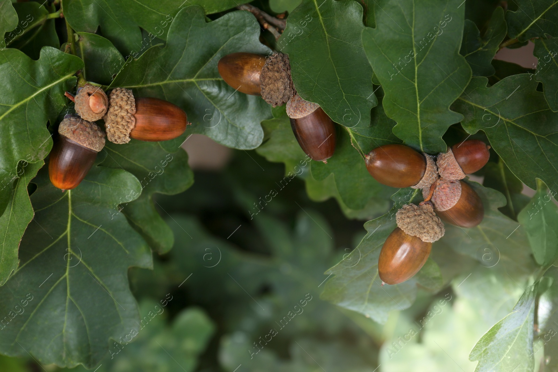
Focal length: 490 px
Prompt: Please report the distance between the lens and the green oak leaf located at [202, 77]. Measure in centimeters.
Response: It's about 17.6cm away.

Prompt: Find the distance between the cluster of acorns located at [435, 196] and the camera. Measure in centimeters.
Response: I'd estimate 16.8cm.

Prompt: what is distance of the dried brown twig located at [266, 20] to the camera
Measure in centimeters.
Response: Somewhere near 17.8cm.

Prompt: What's the z-distance of the acorn cap located at [120, 115] from the camera, in centimeters?
Response: Its depth is about 16.3cm.

Prompt: What is the Euclidean distance between the acorn located at [142, 119] and the acorn cap located at [120, 115], in centimeters?
Response: Around 0.7cm, point to point.

Prompt: From where this photo was taken, how far away is the acorn located at [142, 119], in centimeters?
Response: The depth is 16.5cm.

